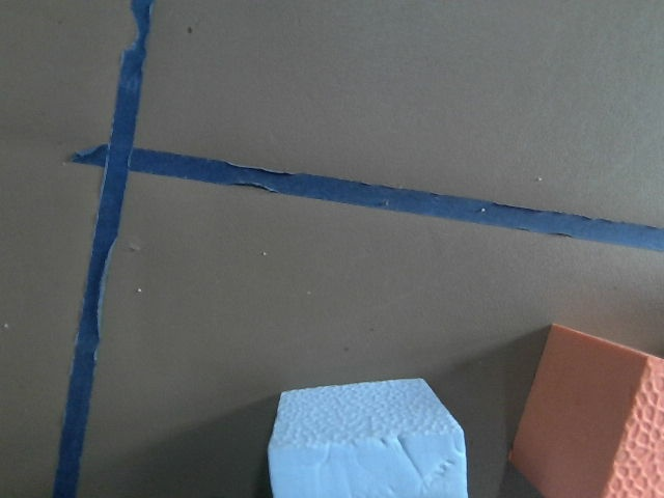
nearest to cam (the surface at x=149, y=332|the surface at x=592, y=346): the surface at x=592, y=346
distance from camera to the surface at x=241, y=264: 20.1 centimetres
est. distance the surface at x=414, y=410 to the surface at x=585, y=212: 11.3 centimetres
